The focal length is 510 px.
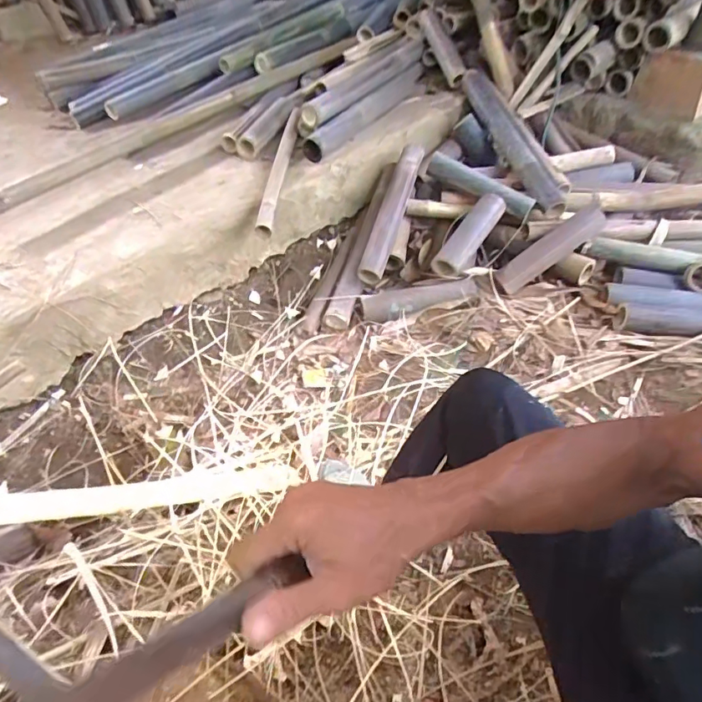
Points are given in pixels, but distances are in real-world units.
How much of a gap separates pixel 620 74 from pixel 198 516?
1.979m

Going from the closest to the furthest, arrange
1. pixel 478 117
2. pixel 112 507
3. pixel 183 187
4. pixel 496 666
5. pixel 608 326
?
pixel 496 666, pixel 112 507, pixel 608 326, pixel 183 187, pixel 478 117

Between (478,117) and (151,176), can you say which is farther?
(478,117)

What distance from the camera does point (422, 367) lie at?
4.242ft

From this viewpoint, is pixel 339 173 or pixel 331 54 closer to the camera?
pixel 339 173

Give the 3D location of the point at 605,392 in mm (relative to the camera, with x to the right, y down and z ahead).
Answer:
(594, 97, 1189)

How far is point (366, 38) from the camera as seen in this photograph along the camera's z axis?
195.8 centimetres

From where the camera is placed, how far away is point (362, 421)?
1.192m

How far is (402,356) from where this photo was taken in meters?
1.339

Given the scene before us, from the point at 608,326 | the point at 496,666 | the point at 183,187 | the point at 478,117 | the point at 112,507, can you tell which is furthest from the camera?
the point at 478,117

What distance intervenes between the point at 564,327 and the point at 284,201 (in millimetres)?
854

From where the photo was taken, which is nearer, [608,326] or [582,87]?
[608,326]

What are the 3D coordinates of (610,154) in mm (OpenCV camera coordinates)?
(885, -671, 1739)

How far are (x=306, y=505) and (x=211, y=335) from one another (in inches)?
43.17

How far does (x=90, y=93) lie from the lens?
178.3cm

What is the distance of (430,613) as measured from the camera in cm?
89.9

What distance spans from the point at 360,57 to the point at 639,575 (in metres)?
1.916

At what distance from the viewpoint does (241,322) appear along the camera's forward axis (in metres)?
1.421

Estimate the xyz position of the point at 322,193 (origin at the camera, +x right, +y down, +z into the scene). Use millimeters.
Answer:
(-86, -472, 1527)

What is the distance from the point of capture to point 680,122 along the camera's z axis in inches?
67.66

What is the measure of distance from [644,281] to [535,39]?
42.59 inches

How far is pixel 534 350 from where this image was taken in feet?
4.264

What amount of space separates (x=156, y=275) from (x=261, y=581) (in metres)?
1.142
